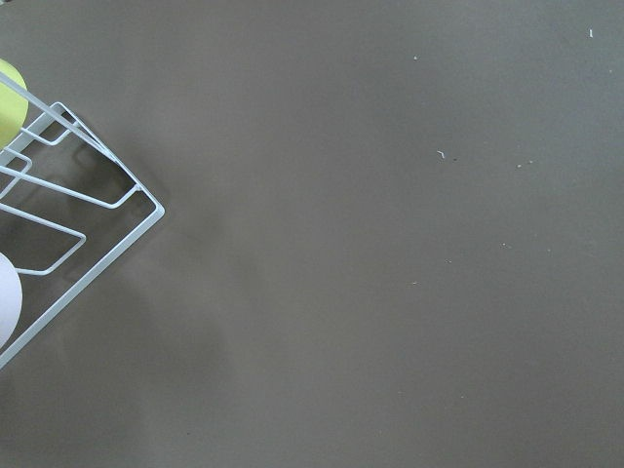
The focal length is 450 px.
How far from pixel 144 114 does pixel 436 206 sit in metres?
0.255

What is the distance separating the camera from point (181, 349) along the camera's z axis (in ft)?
1.144

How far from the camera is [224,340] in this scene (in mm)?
348

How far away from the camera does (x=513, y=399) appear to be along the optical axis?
32.8 centimetres

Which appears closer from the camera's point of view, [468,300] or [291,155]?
[468,300]

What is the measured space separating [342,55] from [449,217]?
0.165 meters

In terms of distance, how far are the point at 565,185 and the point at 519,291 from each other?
0.303 ft

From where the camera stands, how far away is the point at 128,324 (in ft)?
1.163

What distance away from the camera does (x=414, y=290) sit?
34.6 cm

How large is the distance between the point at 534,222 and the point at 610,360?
113mm

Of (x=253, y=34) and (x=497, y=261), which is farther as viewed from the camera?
(x=253, y=34)

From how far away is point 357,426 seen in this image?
0.331m

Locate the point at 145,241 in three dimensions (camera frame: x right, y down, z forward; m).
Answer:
(-0.134, 0.004, 0.366)

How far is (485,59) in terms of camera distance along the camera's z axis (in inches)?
14.87

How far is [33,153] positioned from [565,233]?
438 mm

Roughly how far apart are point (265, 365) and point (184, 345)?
0.212 ft

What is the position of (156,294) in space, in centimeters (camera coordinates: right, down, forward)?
(-12.3, 4.6, 35.8)

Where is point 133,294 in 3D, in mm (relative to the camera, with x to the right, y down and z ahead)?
(-142, 46, 359)

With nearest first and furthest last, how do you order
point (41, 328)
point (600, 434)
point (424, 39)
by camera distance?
1. point (600, 434)
2. point (41, 328)
3. point (424, 39)

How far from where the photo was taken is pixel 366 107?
1.234 feet

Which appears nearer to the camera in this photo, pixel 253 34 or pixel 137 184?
pixel 137 184

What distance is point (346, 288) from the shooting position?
350mm

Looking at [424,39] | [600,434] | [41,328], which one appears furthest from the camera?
[424,39]
